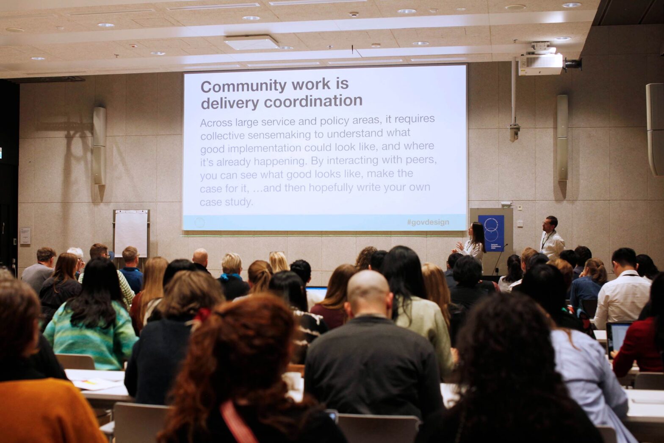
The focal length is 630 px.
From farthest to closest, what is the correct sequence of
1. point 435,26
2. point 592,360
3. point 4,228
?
point 4,228 > point 435,26 > point 592,360

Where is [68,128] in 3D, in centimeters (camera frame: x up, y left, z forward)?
(175, 494, 1187)

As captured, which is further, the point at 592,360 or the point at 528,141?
the point at 528,141

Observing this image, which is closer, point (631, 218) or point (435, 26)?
point (435, 26)

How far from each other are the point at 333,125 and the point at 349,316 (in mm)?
7927

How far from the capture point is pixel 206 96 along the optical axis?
11.0 m

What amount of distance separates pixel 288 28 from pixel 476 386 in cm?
719

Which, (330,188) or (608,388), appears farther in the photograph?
(330,188)

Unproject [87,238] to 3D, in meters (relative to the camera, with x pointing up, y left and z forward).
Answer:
(-0.32, 4.51, 11.69)

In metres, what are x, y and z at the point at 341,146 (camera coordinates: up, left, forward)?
(1.24, -0.15, 10.47)

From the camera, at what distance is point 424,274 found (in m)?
4.32

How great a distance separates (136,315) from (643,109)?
8.64m

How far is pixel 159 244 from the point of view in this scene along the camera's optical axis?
11.3m

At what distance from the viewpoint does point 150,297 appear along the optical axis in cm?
471

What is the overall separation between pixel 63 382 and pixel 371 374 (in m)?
1.17

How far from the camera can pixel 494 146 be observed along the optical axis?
10.3 m

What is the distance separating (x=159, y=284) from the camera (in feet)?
15.8

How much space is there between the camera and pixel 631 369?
3.76m

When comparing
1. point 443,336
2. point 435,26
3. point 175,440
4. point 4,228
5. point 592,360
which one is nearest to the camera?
point 175,440

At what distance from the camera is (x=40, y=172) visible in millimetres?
12023

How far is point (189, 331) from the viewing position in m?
2.67

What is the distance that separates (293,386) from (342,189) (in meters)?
8.84

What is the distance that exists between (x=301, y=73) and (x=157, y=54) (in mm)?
2505
